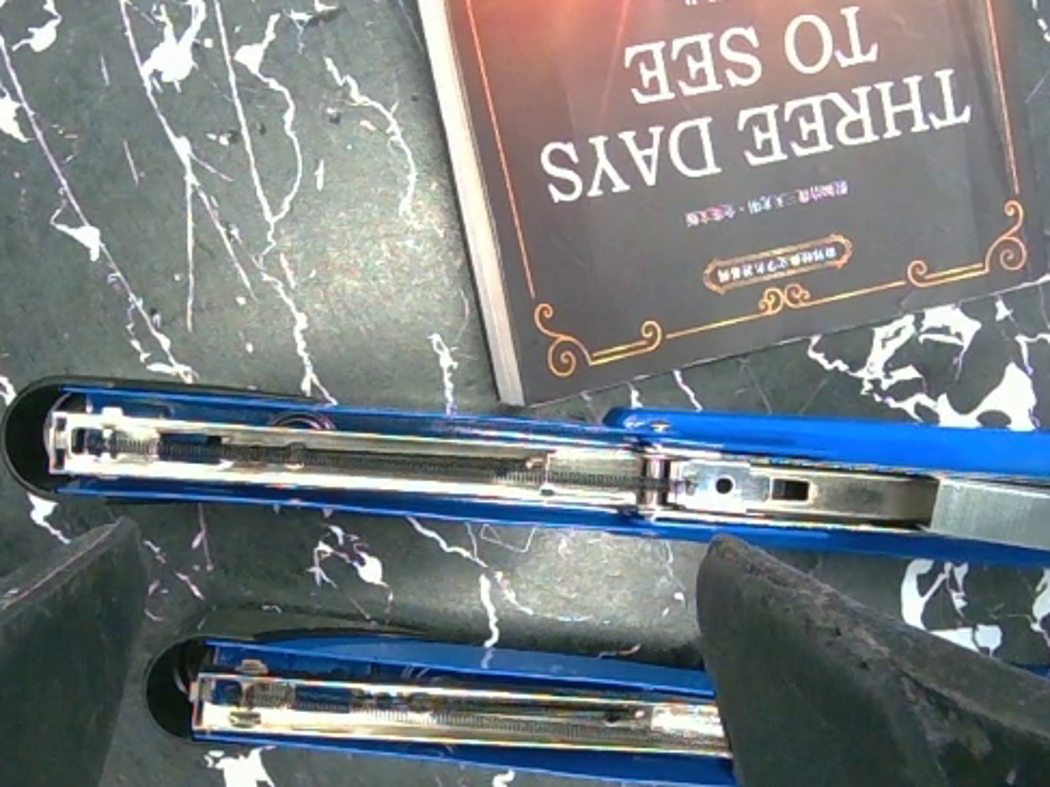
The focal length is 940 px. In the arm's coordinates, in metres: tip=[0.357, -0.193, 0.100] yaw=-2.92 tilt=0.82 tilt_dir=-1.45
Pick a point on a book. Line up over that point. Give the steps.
Book: pixel (729, 74)
Going straight down, the gripper lands at: (388, 500)
Offset right in the image ~ 0.081 m
Offset up in the image ~ 0.099 m
Image right, in the arm's axes = (cos(yaw), sin(yaw)) = (cos(-2.92), sin(-2.92)) = (-0.976, -0.220)
Image up, in the arm's axes = (-sin(yaw), cos(yaw)) = (0.220, -0.976)
Move = offset right * image right + offset up * image up = 0.081 * (-0.976, -0.220) + 0.099 * (0.220, -0.976) = (-0.057, -0.114) m
Goal = tip + move = (0.357, -0.193) + (-0.057, -0.114) = (0.300, -0.307) m
Distance to move = sqrt((-0.057)**2 + (-0.114)**2) = 0.127 m
Already lined up (within 0.02 m)? 0.127 >= 0.02, so no
